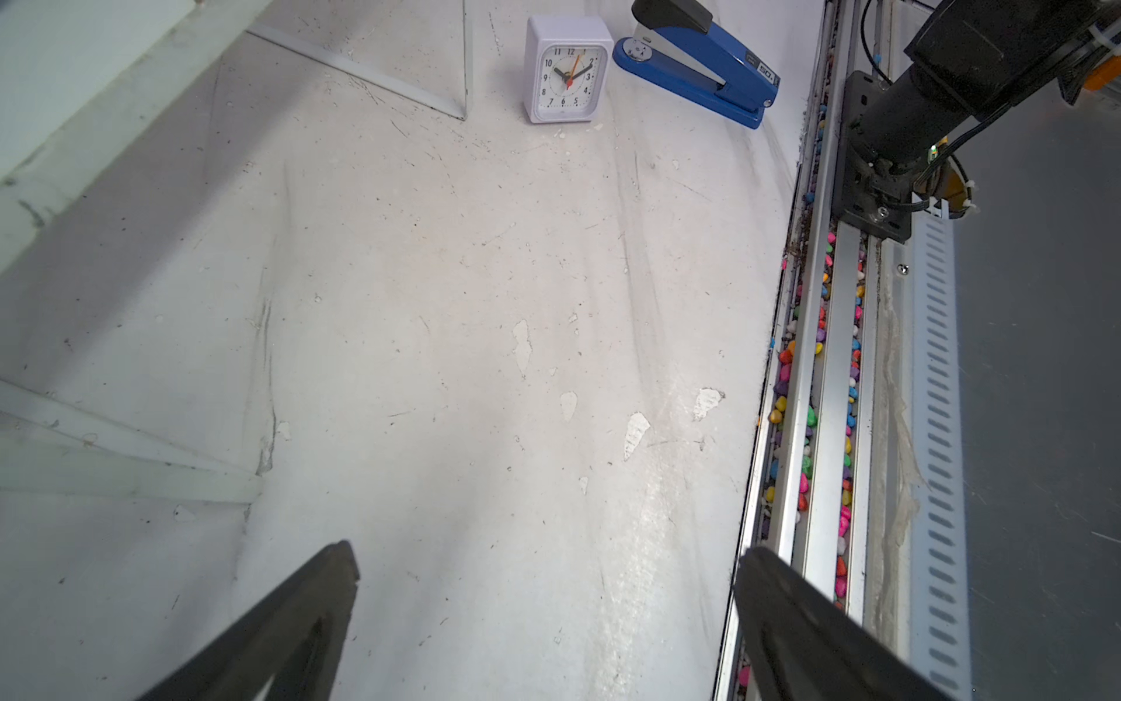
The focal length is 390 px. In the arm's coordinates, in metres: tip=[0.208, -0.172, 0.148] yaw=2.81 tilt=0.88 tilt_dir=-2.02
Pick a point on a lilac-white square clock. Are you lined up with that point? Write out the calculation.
Lilac-white square clock: at (566, 70)
Spot straight below the gripper: (518, 543)
Error right in the picture ≈ 0.026 m
Error up in the picture ≈ 0.306 m
Picture right, in the arm's axes = (cos(yaw), sin(yaw)) = (cos(2.81), sin(2.81)) = (-0.946, 0.326)
Picture up, in the arm's axes = (-sin(yaw), cos(yaw)) = (-0.326, -0.946)
Move = error right × picture right + error up × picture up = 0.026 × (-0.946, 0.326) + 0.306 × (-0.326, -0.946) = (-0.124, -0.281) m
New position = tip + move = (0.208, -0.172) + (-0.124, -0.281) = (0.084, -0.453) m
Length of the move = √((-0.124)² + (-0.281)²) = 0.307 m
Lined up (within 0.02 m)? 0.307 ≥ 0.02, so no
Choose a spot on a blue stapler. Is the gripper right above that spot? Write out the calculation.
Blue stapler: at (699, 66)
Spot straight below the gripper: (518, 543)
Error right in the picture ≈ 0.155 m
Error up in the picture ≈ 0.373 m
Picture right, in the arm's axes = (cos(yaw), sin(yaw)) = (cos(2.81), sin(2.81)) = (-0.946, 0.326)
Picture up, in the arm's axes = (-sin(yaw), cos(yaw)) = (-0.326, -0.946)
Move = error right × picture right + error up × picture up = 0.155 × (-0.946, 0.326) + 0.373 × (-0.326, -0.946) = (-0.268, -0.302) m
New position = tip + move = (0.208, -0.172) + (-0.268, -0.302) = (-0.060, -0.474) m
Length of the move = √((-0.268)² + (-0.302)²) = 0.404 m
Lined up (within 0.02 m)? 0.404 ≥ 0.02, so no
